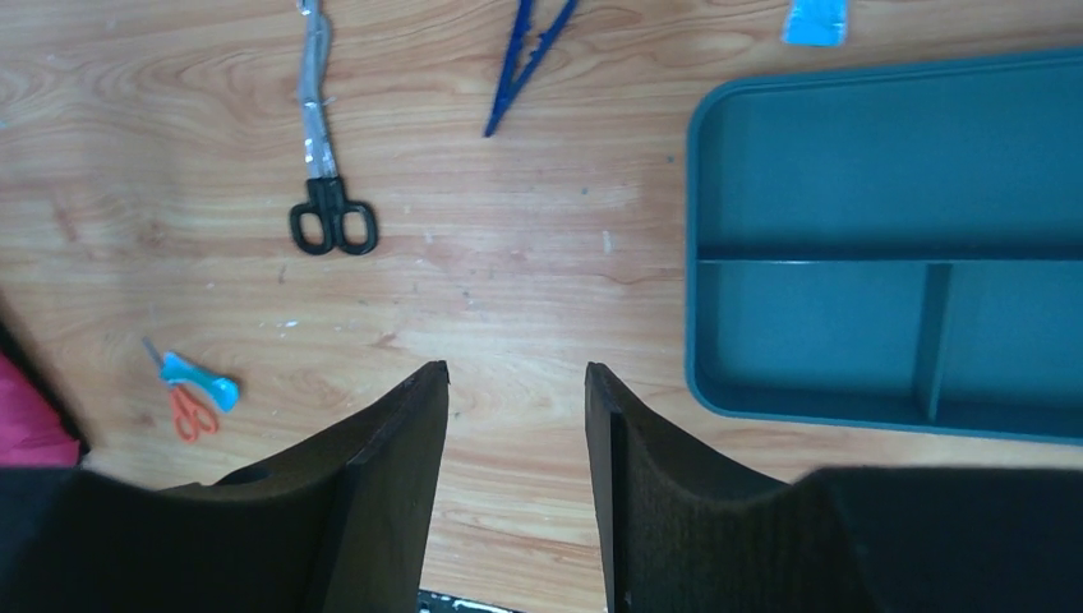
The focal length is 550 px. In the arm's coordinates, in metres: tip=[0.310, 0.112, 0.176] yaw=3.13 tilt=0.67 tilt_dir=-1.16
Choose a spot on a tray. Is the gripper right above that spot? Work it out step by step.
Tray: at (885, 179)
Where the gripper would land: (616, 267)
Gap right in the image ≈ 0.119 m
Gap up in the image ≈ 0.048 m
Image right, in the arm's axes = (cos(yaw), sin(yaw)) = (cos(3.13), sin(3.13)) = (-1.000, 0.012)
Image up, in the arm's axes = (-sin(yaw), cos(yaw)) = (-0.012, -1.000)
Move = gap right × image right + gap up × image up = 0.119 × (-1.000, 0.012) + 0.048 × (-0.012, -1.000) = (-0.120, -0.047) m
New position = tip + move = (0.310, 0.112) + (-0.120, -0.047) = (0.190, 0.065) m
Length of the move = √((-0.120)² + (-0.047)²) = 0.129 m
Lined up (within 0.02 m)? 0.129 ≥ 0.02, so no
